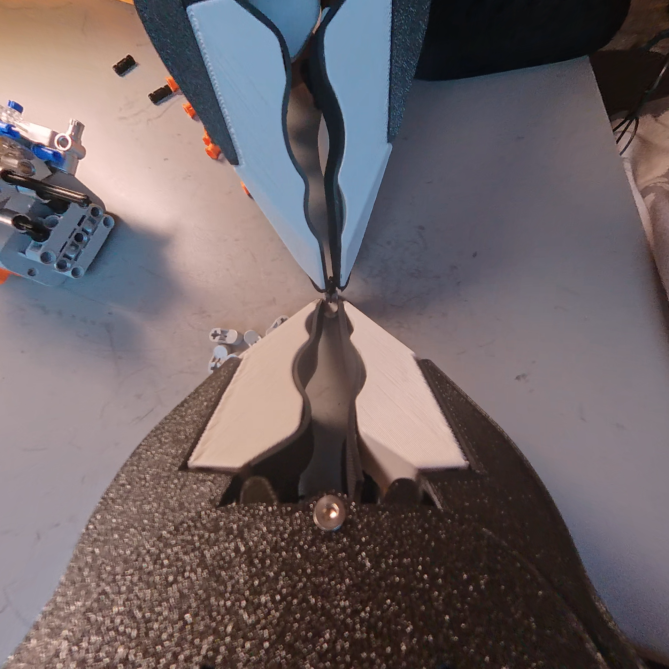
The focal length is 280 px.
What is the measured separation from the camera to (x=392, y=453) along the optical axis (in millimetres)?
67

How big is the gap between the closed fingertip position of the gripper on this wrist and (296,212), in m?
0.05

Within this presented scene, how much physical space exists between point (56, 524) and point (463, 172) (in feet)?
0.94

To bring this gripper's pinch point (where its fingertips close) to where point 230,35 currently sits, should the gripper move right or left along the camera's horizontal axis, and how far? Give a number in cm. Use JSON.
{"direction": "left", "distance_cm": 3.2}

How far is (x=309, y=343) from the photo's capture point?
4.08 inches

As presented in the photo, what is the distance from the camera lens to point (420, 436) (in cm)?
7.1

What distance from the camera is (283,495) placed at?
0.432 feet

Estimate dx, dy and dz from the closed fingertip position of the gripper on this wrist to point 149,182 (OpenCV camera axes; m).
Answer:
(-0.114, -0.079, 0.020)

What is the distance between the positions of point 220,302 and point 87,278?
7.6cm

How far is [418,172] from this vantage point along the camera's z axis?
0.578ft

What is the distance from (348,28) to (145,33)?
0.21m

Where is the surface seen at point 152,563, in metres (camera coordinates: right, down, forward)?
(-0.030, 0.037, 0.045)

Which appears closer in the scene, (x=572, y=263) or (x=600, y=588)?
(x=600, y=588)

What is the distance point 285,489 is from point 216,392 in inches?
2.99

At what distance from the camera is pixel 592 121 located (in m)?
0.19

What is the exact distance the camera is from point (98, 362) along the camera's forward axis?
0.482 feet

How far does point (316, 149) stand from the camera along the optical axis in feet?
0.59

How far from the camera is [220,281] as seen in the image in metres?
0.16

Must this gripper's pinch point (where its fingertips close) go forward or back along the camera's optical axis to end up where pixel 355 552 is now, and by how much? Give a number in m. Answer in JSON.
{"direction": "back", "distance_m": 0.106}

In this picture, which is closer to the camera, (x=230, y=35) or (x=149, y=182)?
(x=230, y=35)

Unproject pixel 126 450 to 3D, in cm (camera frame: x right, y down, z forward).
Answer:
(-10.2, 5.7, 13.7)

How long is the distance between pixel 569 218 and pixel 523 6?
0.470 ft

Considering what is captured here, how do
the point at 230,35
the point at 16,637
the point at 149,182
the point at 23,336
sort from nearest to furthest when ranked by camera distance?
the point at 230,35
the point at 16,637
the point at 23,336
the point at 149,182

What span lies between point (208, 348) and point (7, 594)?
133mm

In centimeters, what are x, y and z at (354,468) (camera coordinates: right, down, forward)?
(1.0, 6.5, 13.5)

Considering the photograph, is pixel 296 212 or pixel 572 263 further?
pixel 572 263

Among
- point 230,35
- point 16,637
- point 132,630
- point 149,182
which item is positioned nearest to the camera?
point 132,630
